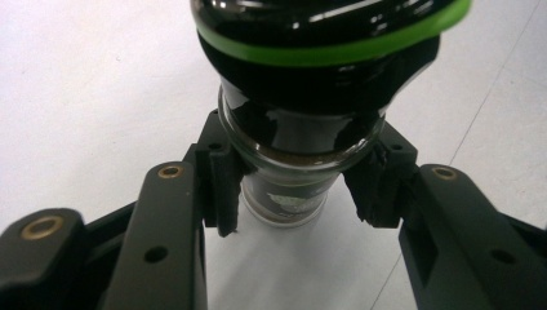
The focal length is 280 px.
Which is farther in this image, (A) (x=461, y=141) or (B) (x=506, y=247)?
(A) (x=461, y=141)

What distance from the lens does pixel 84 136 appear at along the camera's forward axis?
0.149 metres

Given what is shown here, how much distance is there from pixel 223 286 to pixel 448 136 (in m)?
0.141

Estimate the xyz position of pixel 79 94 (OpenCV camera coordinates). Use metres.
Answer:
(-0.111, -0.034, 0.159)

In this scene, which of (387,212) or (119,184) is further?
(119,184)

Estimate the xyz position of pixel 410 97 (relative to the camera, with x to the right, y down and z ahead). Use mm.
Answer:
(82, -34, 165)

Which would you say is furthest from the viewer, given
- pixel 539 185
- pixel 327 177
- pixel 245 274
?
pixel 539 185

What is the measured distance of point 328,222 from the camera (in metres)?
0.133

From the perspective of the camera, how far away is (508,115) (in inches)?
6.33

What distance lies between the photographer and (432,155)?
0.149m

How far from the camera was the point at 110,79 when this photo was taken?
0.164 meters

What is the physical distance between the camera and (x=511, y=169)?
0.481ft

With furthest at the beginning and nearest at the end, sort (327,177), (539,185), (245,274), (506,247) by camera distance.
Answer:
(539,185) → (245,274) → (327,177) → (506,247)

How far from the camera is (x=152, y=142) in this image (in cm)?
14.8

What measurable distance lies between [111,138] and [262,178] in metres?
0.112

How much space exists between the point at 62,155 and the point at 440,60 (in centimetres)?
22.8

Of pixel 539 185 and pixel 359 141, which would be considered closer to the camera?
pixel 359 141

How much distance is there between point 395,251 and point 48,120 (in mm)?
192

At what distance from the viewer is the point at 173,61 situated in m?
0.171

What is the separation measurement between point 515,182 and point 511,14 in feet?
0.433

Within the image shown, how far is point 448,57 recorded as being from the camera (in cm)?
17.9

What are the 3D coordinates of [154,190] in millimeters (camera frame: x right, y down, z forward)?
(-23, 7, 54)

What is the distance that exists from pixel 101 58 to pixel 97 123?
46 mm
